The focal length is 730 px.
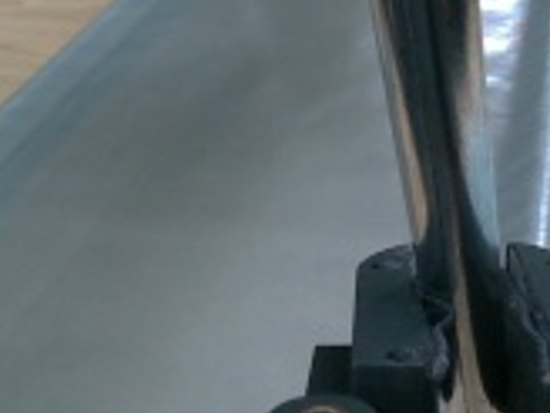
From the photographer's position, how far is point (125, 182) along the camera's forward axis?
0.318 metres

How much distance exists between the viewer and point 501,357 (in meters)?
0.089

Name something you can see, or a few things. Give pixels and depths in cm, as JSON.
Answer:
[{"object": "bottom shelf", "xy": [199, 233], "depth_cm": 27.7}]

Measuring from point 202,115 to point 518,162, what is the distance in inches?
5.91

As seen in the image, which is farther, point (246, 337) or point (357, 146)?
point (357, 146)

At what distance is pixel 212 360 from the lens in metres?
0.224

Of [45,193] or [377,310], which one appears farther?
[45,193]

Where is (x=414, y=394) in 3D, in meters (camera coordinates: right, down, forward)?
(0.014, 0.020, 0.074)

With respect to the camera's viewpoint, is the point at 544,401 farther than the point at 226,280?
No

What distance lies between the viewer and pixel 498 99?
296mm

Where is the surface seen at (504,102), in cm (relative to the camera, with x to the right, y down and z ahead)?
(9.4, -4.3, 29.1)

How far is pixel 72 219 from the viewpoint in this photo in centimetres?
30.6

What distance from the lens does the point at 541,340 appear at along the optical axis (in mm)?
77

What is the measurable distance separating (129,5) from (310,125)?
213 mm

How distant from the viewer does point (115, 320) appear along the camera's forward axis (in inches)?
9.90

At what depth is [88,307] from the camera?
0.260m

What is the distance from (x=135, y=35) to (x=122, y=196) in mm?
160
